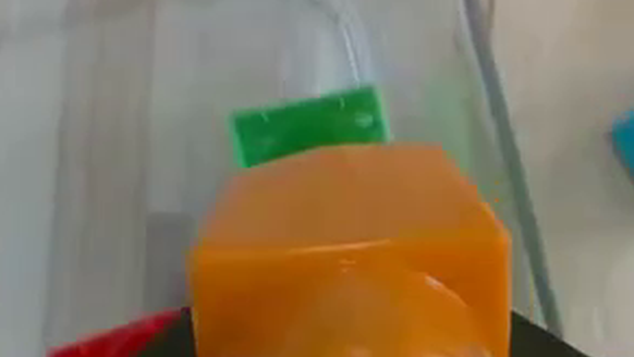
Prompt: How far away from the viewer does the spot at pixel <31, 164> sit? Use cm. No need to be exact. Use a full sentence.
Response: The spot at pixel <31, 164> has a depth from the camera of 19cm.

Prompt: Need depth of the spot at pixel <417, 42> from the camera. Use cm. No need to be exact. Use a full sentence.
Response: The z-distance from the camera to the spot at pixel <417, 42> is 19cm.

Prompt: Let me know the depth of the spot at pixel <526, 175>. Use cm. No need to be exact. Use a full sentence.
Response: From where the picture was taken, the spot at pixel <526, 175> is about 19cm away.

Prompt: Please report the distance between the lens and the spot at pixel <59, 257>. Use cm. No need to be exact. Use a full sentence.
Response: From the viewpoint of this photo, the spot at pixel <59, 257> is 19cm away.

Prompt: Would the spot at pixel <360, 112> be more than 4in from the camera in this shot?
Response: yes

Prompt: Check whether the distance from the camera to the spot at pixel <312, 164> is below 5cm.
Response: no

